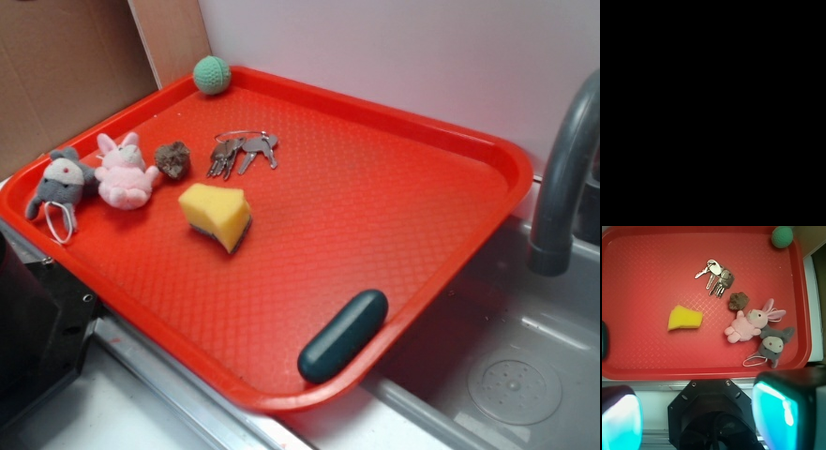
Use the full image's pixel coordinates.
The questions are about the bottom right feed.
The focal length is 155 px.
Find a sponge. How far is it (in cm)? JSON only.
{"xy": [684, 318], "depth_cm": 26.6}
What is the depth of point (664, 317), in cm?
28.4
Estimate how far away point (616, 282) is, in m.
0.286
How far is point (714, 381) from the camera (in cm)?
25.9
